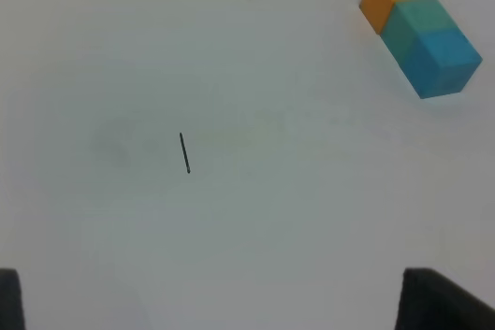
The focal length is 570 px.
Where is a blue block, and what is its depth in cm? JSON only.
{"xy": [442, 62], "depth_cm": 45.6}
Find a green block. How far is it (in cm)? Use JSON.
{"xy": [421, 15], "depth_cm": 48.6}
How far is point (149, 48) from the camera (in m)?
0.497
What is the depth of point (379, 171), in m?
0.436
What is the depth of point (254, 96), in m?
0.472
